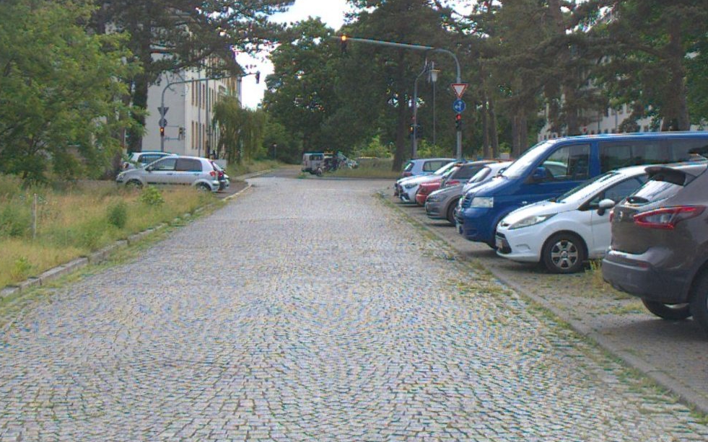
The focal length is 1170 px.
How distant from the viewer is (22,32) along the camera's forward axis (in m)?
38.6

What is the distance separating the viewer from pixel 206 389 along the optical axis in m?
7.87

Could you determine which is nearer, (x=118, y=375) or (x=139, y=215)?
(x=118, y=375)

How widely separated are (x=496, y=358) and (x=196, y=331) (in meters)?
2.81

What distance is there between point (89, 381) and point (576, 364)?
3.81 meters

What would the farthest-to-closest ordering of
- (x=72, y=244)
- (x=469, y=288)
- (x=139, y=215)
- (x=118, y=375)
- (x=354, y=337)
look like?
(x=139, y=215) > (x=72, y=244) > (x=469, y=288) > (x=354, y=337) > (x=118, y=375)

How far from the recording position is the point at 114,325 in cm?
1087

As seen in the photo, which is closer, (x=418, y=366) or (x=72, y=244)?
(x=418, y=366)

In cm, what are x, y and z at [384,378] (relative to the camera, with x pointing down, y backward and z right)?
(105, -828, 21)

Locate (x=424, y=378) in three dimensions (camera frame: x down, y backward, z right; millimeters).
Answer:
(1057, -8315, 498)

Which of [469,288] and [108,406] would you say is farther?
[469,288]

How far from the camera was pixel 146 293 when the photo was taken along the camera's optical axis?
13498 mm

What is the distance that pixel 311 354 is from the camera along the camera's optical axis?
9.11 metres

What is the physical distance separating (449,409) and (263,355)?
87.8 inches

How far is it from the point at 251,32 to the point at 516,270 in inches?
1798

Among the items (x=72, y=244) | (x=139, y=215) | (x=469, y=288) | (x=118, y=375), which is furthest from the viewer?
(x=139, y=215)

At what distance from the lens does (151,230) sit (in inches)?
966

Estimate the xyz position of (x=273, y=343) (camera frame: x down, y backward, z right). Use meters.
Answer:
(0.96, -9.63, -0.66)

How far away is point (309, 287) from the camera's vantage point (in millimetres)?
13896

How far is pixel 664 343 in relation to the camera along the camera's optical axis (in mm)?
10429

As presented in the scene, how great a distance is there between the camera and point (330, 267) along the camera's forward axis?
1668 cm

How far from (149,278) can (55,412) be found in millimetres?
8258

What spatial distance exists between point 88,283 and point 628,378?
8711mm
